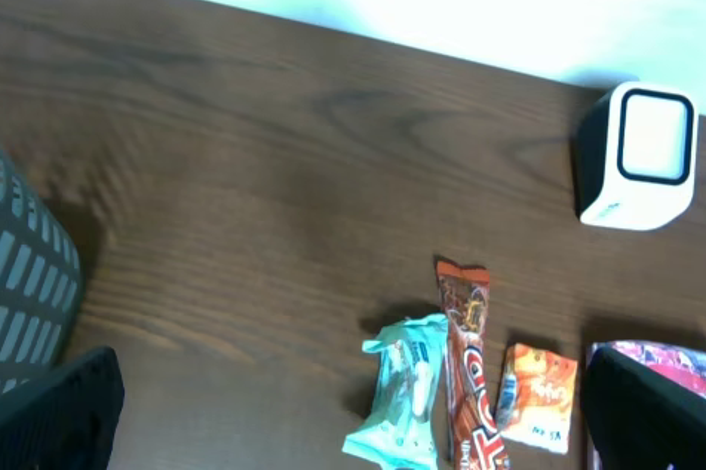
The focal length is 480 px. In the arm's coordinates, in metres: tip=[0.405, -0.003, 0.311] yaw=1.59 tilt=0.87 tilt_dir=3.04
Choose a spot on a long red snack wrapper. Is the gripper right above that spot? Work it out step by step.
Long red snack wrapper: pixel (476, 442)
Going straight down, the gripper lands at: (287, 399)
Offset right in the picture ~ 0.144 m
Offset up in the picture ~ -0.030 m
Picture right, in the arm's axes = (cos(yaw), sin(yaw)) = (cos(1.59), sin(1.59)) = (-0.019, 1.000)
Picture up, in the arm's axes = (-sin(yaw), cos(yaw)) = (-1.000, -0.019)
Move = offset right * picture right + offset up * picture up = 0.144 * (-0.019, 1.000) + (-0.030) * (-1.000, -0.019) = (0.027, 0.145) m
Target = tip + move = (0.405, -0.003) + (0.027, 0.145) = (0.432, 0.142) m
Length of the move = sqrt(0.027**2 + 0.145**2) = 0.147 m
Lined up (within 0.02 m)? 0.147 >= 0.02, so no
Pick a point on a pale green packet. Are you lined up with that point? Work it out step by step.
Pale green packet: pixel (392, 441)
Going straight down, the gripper lands at: (287, 399)
Offset right in the picture ~ 0.076 m
Offset up in the picture ~ -0.027 m
Picture right, in the arm's axes = (cos(yaw), sin(yaw)) = (cos(1.59), sin(1.59)) = (-0.019, 1.000)
Picture up, in the arm's axes = (-sin(yaw), cos(yaw)) = (-1.000, -0.019)
Move = offset right * picture right + offset up * picture up = 0.076 * (-0.019, 1.000) + (-0.027) * (-1.000, -0.019) = (0.026, 0.077) m
Target = tip + move = (0.405, -0.003) + (0.026, 0.077) = (0.431, 0.074) m
Length of the move = sqrt(0.026**2 + 0.077**2) = 0.081 m
Lined up (within 0.02 m)? 0.081 >= 0.02, so no
